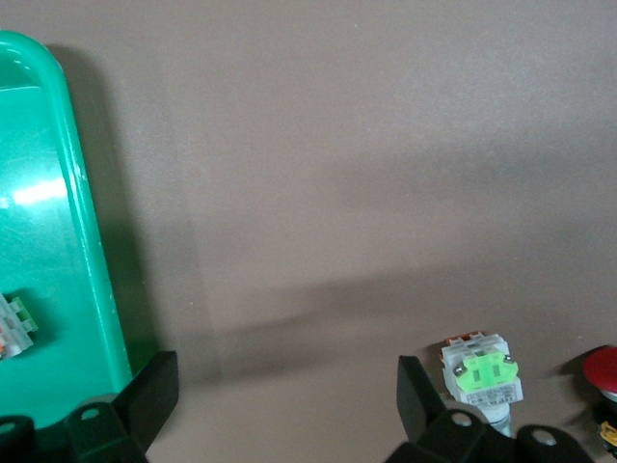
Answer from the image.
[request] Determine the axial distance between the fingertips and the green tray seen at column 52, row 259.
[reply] 0.067 m
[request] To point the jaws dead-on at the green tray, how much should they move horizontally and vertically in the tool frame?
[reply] Left 0.149 m, up 0.042 m
